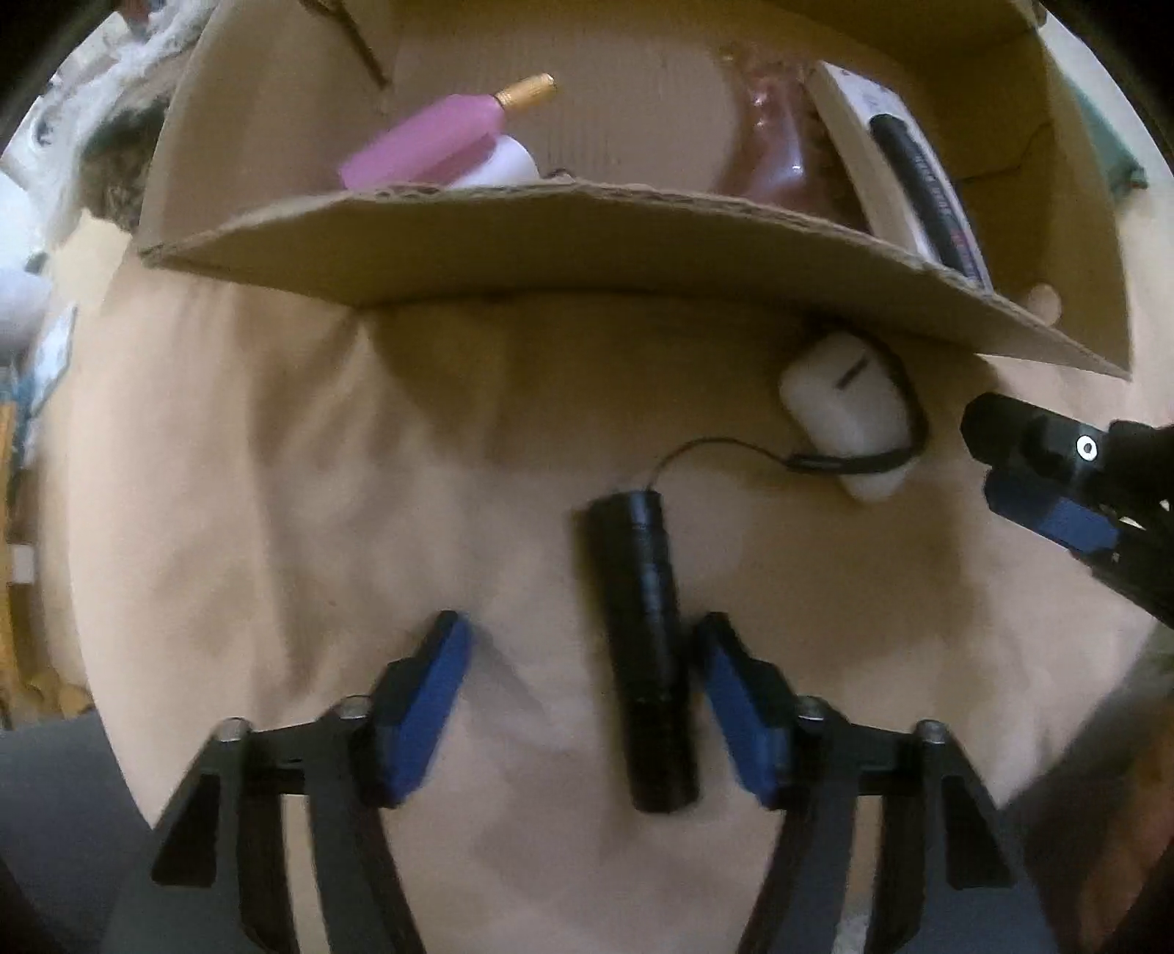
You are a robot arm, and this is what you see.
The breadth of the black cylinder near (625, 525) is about 1.9 cm.
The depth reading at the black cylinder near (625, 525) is 10.6 cm.
